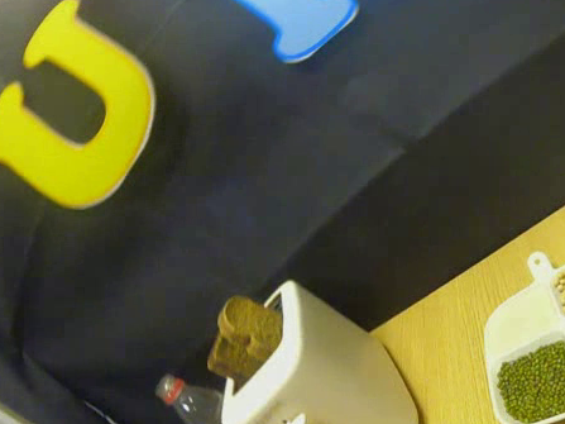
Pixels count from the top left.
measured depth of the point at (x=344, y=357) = 34.3cm.
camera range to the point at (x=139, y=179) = 55.4cm.
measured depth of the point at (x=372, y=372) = 35.4cm.
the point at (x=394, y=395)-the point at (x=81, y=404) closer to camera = The point at (x=394, y=395).
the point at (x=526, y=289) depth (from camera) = 32.5cm.
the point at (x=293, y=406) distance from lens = 29.6cm.
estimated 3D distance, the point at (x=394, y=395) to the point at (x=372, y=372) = 3.4cm.
